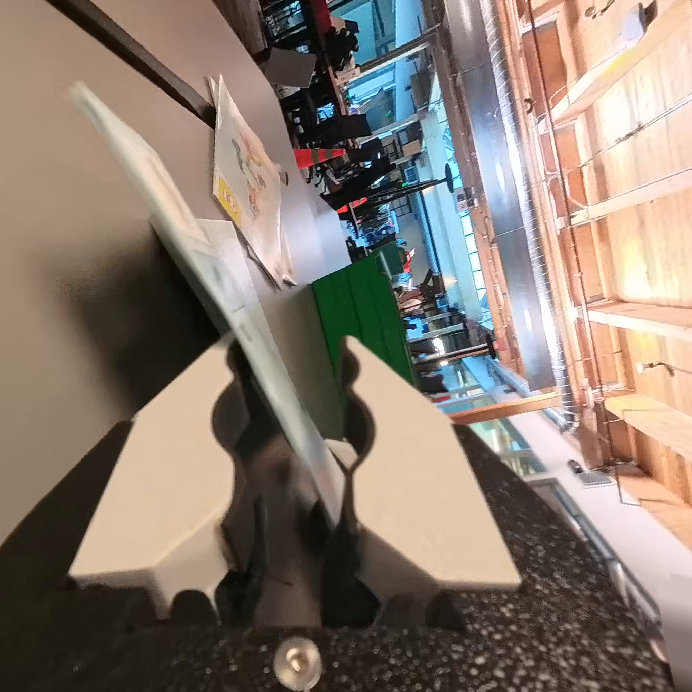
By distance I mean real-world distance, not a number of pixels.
The distance separating the spot at (634, 421) and the spot at (235, 623) is roughly 6.010m.
The spot at (377, 387) and the spot at (589, 21) sit about 6.563m from each other.
Going straight from the spot at (464, 655) to the spot at (200, 509) covers 0.045m.
The camera sees the spot at (200, 509) at a depth of 0.068m.
From the lens, the spot at (464, 655) is about 0.050m away.
In camera coordinates, the spot at (496, 0) has a depth of 5.519m.
From the camera's viewpoint, the farther of the spot at (235, 623) and the spot at (589, 21) is the spot at (589, 21).
Along the camera's viewing axis, the spot at (634, 421) is 5.137m out.
